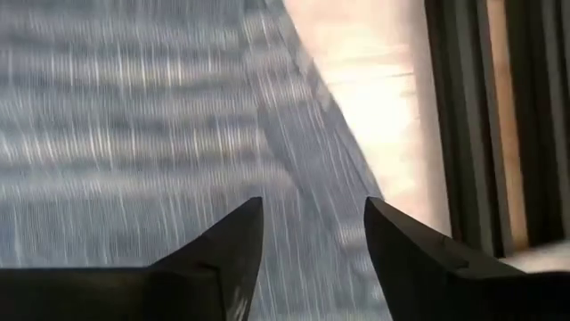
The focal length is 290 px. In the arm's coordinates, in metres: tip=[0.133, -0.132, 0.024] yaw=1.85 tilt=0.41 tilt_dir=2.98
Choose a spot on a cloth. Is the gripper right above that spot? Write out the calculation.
Cloth: pixel (171, 116)
Where the gripper would land: (295, 199)
Offset right in the picture ≈ -0.058 m
Offset up in the picture ≈ 0.040 m
Picture right, in the arm's axes = (cos(yaw), sin(yaw)) = (cos(1.85), sin(1.85)) = (-0.276, 0.961)
Picture up, in the arm's axes = (-sin(yaw), cos(yaw)) = (-0.961, -0.276)
Move = offset right * picture right + offset up * picture up = -0.058 * (-0.276, 0.961) + 0.040 * (-0.961, -0.276) = (-0.022, -0.067) m
Goal = tip + move = (0.133, -0.132) + (-0.022, -0.067) = (0.111, -0.199) m
Distance to move = sqrt((-0.022)^2 + (-0.067)^2) = 0.071 m
Lined up (within 0.02 m)? 0.071 >= 0.02, so no
